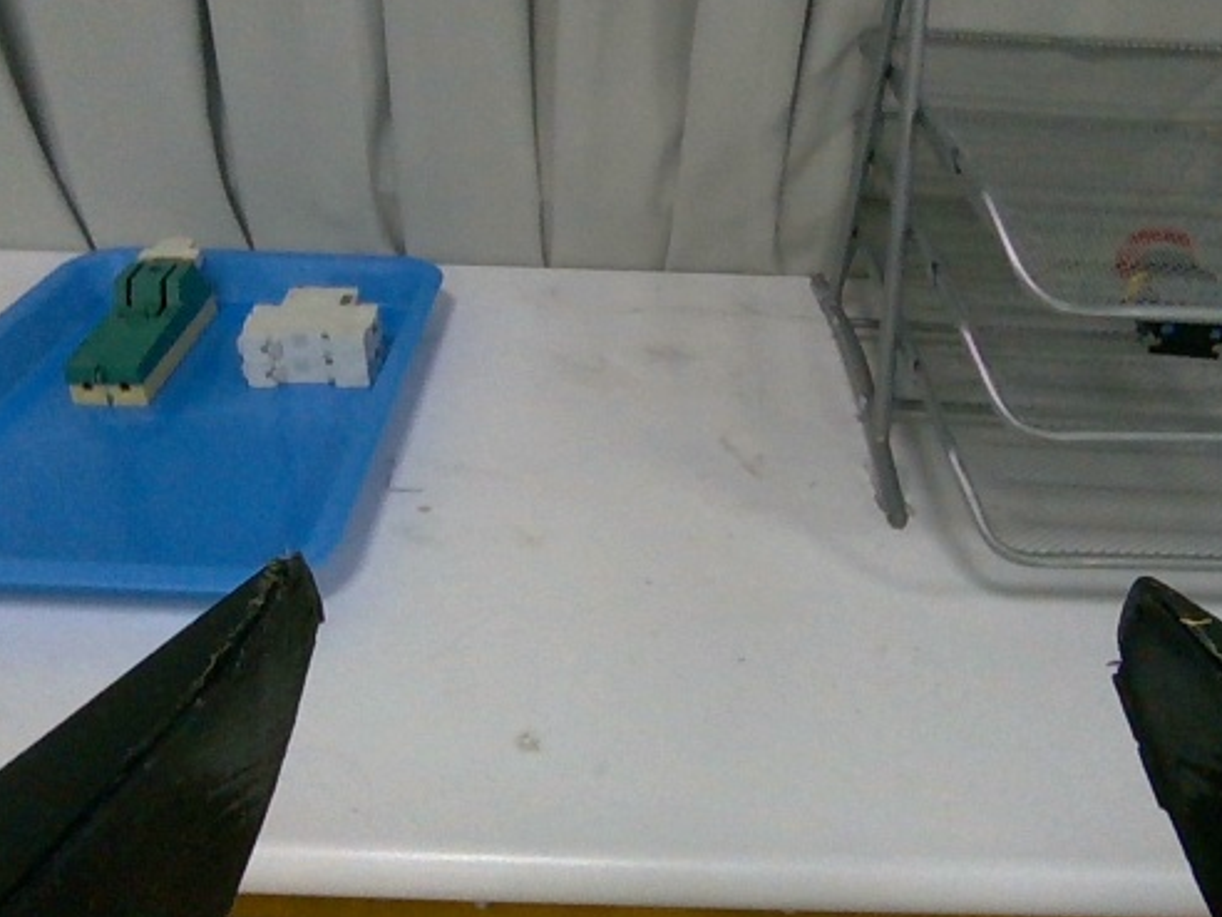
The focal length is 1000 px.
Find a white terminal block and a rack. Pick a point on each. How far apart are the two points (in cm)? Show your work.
White terminal block: at (319, 334), depth ≈ 59.1 cm
Rack: at (1173, 396), depth ≈ 61.4 cm
Gap across the image ≈ 52.6 cm
Depth gap = 61.4 - 59.1 = 2.3 cm
Straight-line distance = √(gap across the image² + depth gap²) = √(52.6² + 2.3²) = 52.7 cm
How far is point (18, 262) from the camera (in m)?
0.730
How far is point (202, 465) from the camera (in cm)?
53.2
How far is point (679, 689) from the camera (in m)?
0.414
